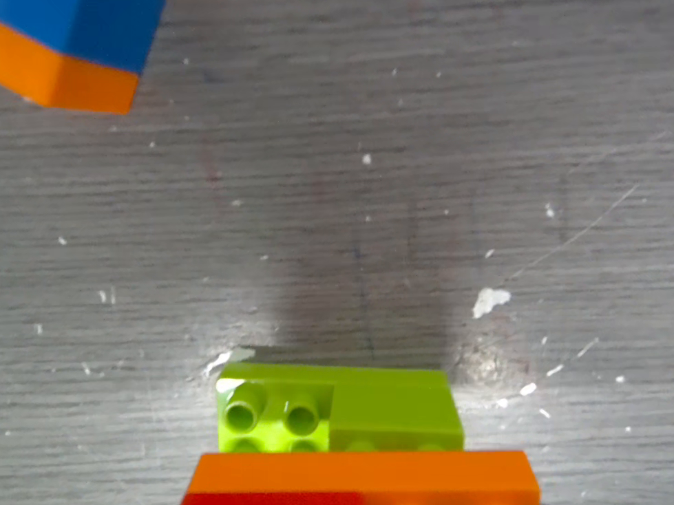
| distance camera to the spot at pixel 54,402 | 14.0 cm |
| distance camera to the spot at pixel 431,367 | 12.7 cm |
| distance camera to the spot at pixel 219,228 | 12.4 cm |
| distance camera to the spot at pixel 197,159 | 12.0 cm |
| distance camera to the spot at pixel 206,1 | 11.1 cm |
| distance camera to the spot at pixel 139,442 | 14.1 cm |
